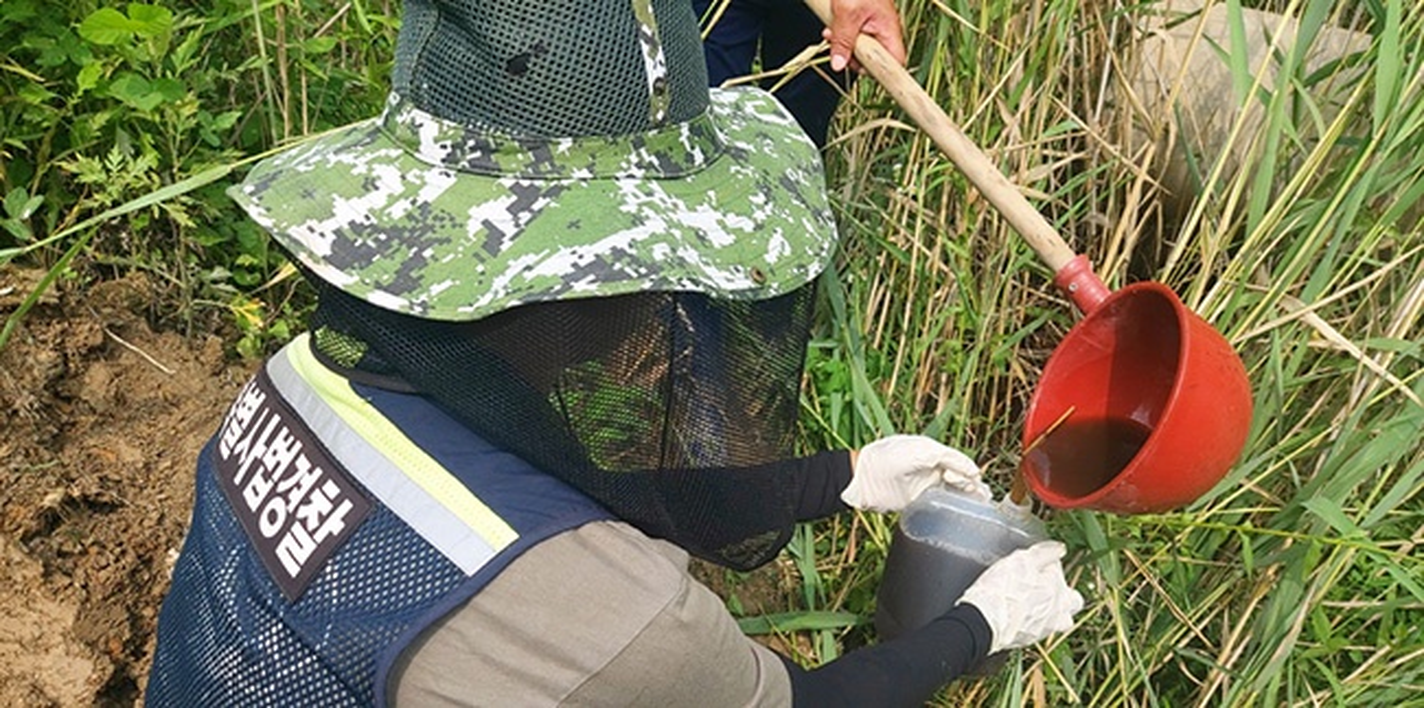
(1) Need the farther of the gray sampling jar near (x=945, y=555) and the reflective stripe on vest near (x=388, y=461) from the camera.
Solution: The gray sampling jar.
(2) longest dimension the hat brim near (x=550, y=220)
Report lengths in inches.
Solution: 13.4 inches.
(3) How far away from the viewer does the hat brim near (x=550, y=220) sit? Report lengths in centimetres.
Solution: 121.1 centimetres.
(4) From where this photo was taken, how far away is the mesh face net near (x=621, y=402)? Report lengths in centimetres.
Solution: 122.4 centimetres.
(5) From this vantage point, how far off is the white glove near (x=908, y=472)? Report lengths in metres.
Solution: 1.613 metres.
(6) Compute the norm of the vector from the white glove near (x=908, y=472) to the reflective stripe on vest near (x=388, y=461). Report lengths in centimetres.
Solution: 49.4 centimetres.
